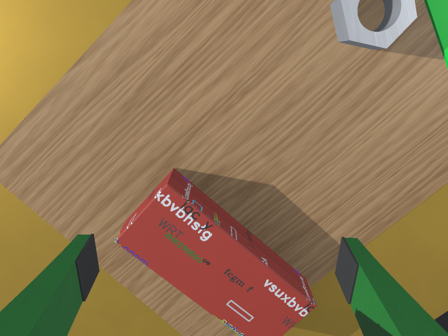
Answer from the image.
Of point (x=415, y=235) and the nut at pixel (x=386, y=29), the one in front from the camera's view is the nut at pixel (x=386, y=29).
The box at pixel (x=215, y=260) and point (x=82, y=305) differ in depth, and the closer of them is the box at pixel (x=215, y=260).
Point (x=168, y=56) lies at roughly 221 mm from the camera.
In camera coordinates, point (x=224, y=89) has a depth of 227 mm.
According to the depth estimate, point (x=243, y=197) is 249 mm from the camera.
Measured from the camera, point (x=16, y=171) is 241 mm away.
